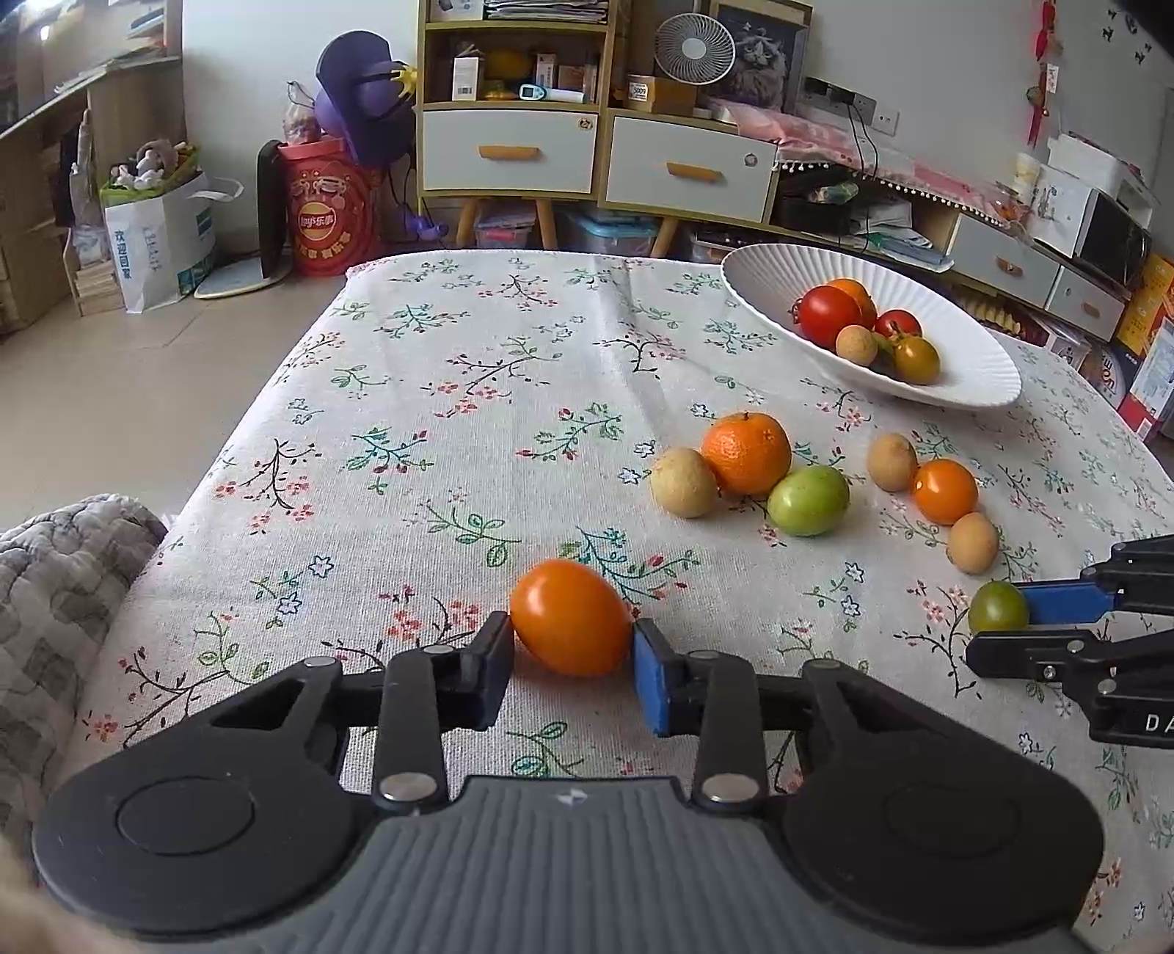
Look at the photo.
1. If the smooth oval orange tomato at pixel 569,617 is dragged toward the green tomato at pixel 808,501, which side of the smooth oval orange tomato at pixel 569,617 leads, left or right?
Right.
2. Placing cropped thumbnails of the green tomato at pixel 808,501 and the smooth oval orange tomato at pixel 569,617 side by side in their original left-to-right order, which would be at the right end, the smooth oval orange tomato at pixel 569,617 or the green tomato at pixel 808,501?
The green tomato.
